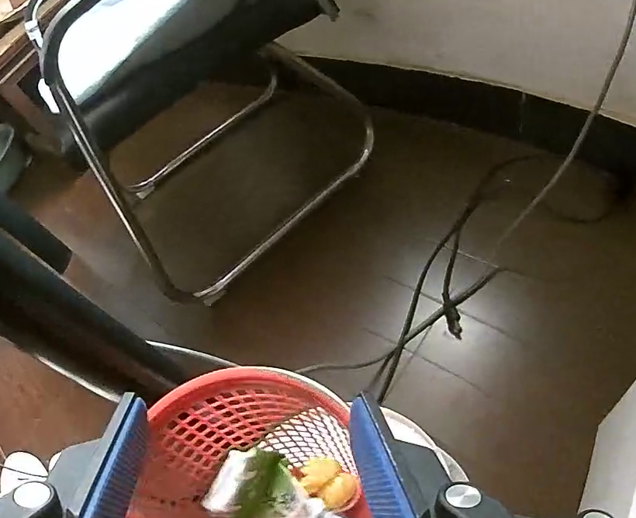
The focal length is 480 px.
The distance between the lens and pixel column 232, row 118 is 1259 mm.
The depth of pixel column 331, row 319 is 842 mm.
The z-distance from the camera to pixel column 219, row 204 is 1105 mm.
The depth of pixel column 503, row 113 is 891 mm.
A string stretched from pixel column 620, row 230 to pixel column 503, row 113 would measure 327 mm.
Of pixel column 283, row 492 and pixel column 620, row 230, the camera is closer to pixel column 283, row 492.
